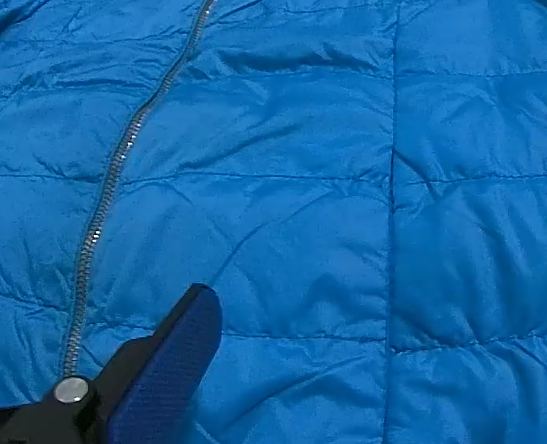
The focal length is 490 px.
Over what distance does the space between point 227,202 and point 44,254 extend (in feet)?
0.304

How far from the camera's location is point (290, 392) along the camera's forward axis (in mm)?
152

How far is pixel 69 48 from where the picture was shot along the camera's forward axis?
0.303 meters

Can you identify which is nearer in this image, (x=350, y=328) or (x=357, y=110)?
(x=350, y=328)

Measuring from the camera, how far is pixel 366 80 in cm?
21.1

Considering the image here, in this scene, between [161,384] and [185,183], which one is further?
[185,183]

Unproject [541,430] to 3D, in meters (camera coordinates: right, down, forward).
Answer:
(0.078, 0.070, 0.127)

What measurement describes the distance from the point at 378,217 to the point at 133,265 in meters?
0.096

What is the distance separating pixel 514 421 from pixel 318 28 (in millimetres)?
206

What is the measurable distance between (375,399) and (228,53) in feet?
0.591

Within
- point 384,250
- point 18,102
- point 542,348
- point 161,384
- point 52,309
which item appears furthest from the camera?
point 18,102

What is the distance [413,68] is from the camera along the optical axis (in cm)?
21.0

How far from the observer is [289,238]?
0.574 ft

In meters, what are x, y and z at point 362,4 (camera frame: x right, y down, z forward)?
(0.045, -0.120, 0.249)

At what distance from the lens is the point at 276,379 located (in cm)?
15.5

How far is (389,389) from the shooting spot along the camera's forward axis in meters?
0.149

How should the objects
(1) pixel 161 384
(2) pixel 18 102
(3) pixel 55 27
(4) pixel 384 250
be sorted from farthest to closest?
(3) pixel 55 27 → (2) pixel 18 102 → (4) pixel 384 250 → (1) pixel 161 384

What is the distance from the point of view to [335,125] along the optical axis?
19.9cm

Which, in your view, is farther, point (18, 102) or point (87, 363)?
point (18, 102)

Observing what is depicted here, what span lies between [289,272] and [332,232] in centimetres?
2.1

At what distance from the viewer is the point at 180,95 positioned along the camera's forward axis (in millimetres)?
236

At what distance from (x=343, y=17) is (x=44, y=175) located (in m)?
0.178

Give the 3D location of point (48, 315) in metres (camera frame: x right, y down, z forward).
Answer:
(-0.099, 0.042, 0.194)
